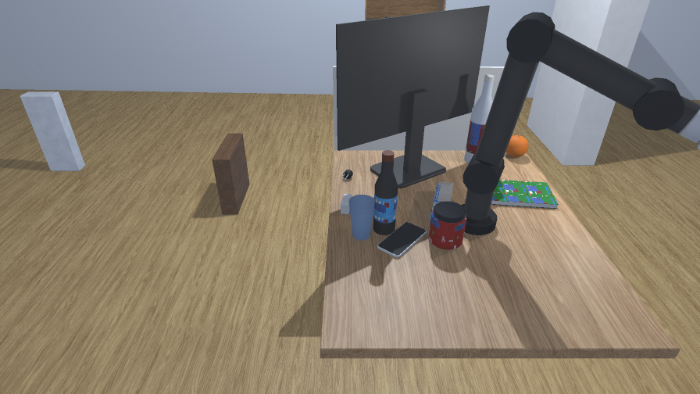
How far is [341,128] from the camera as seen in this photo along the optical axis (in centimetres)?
123.1

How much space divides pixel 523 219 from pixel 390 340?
1.943 ft

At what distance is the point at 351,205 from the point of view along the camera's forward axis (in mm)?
1094

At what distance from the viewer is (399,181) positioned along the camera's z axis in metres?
1.390

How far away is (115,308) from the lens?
2093mm

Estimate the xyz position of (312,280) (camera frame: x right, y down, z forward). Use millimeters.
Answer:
(-198, 435, 2263)

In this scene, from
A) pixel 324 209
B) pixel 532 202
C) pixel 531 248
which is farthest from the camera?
pixel 324 209

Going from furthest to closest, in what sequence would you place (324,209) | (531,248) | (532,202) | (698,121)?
(324,209)
(532,202)
(531,248)
(698,121)

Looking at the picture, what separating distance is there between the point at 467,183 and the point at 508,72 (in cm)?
28.8

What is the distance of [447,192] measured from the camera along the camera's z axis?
128.3cm

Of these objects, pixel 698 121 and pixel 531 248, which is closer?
pixel 698 121

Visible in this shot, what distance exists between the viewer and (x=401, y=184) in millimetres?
1373

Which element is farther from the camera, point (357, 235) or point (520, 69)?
point (357, 235)

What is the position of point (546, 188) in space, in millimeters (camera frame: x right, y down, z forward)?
(613, -28, 1350)

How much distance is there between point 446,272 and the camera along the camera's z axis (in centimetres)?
104.1

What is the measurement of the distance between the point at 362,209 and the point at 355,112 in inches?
12.23

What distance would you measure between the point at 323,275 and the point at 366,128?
47.25 inches

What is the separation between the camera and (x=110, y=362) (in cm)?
183.4

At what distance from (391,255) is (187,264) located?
64.06 inches

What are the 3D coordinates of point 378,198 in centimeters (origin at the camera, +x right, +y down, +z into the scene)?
(7.3, 0.3, 111.2)

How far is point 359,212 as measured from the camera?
108.8 cm

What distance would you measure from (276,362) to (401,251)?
40.63 inches

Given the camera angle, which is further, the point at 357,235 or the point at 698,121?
the point at 357,235
